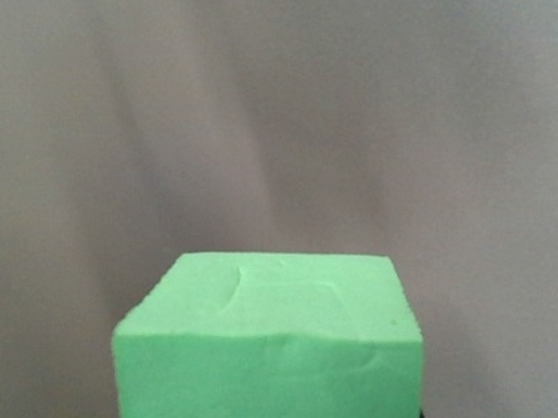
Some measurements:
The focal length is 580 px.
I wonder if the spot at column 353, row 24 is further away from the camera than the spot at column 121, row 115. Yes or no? No
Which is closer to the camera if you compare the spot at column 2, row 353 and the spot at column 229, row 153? spot at column 229, row 153
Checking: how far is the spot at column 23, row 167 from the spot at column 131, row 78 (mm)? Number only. 102
